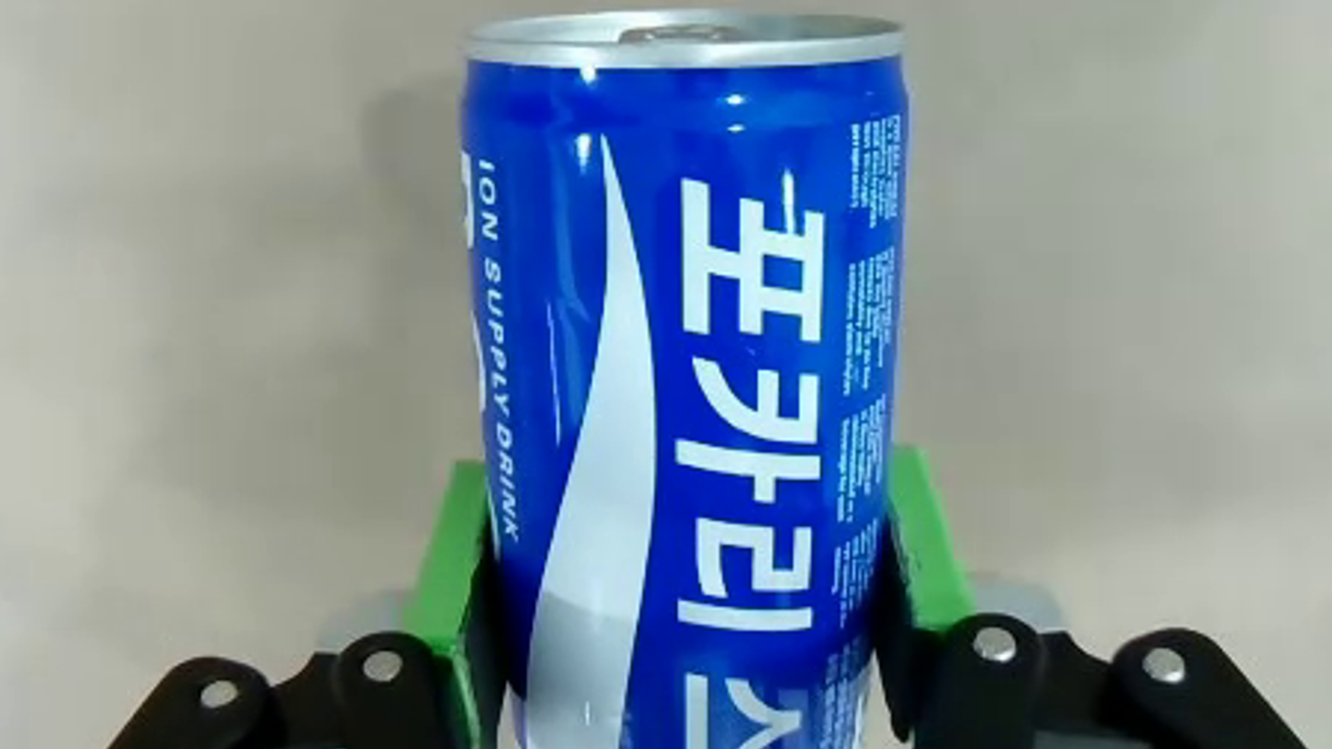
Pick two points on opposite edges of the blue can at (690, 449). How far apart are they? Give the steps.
Physical span ≈ 4.6 cm
Edge pixels: (486, 449), (886, 449)
Span in the image = 886 − 486 = 400 px
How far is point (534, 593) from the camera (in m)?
0.118
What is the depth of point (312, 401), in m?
0.220
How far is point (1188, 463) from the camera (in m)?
0.228
